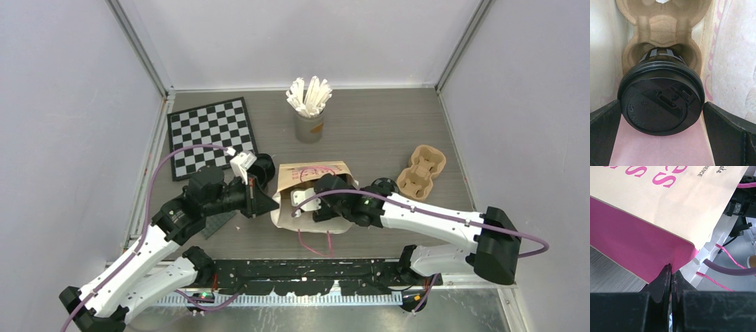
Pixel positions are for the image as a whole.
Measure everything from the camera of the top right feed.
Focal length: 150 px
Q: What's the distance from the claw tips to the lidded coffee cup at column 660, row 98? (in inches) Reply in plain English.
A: Measured from the fingertips, the lidded coffee cup at column 660, row 98 is 0.7 in away.
